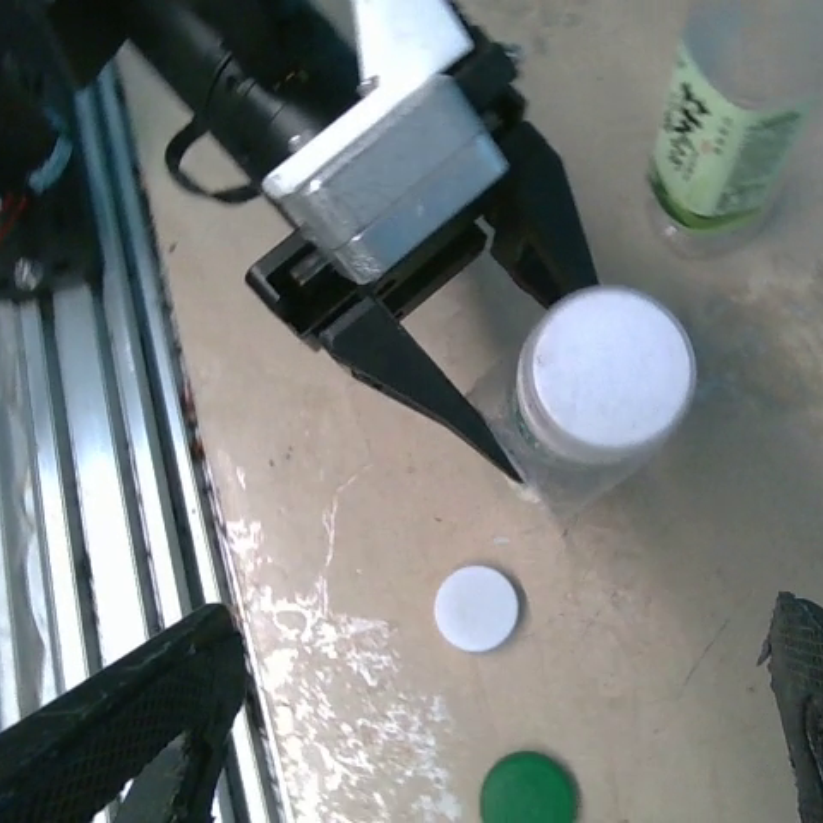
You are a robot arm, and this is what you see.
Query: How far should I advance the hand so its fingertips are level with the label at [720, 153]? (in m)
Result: 0.249 m ahead.
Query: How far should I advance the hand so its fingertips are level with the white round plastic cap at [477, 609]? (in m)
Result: 0.163 m ahead.
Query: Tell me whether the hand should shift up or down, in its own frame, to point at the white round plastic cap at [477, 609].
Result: You'd move down.
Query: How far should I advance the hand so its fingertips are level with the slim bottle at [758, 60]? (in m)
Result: 0.224 m ahead.
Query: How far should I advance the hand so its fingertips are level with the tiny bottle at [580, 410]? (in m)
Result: 0.061 m ahead.
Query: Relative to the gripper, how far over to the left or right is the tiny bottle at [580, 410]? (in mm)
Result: Around 17 mm right.
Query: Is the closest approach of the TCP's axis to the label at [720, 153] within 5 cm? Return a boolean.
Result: false
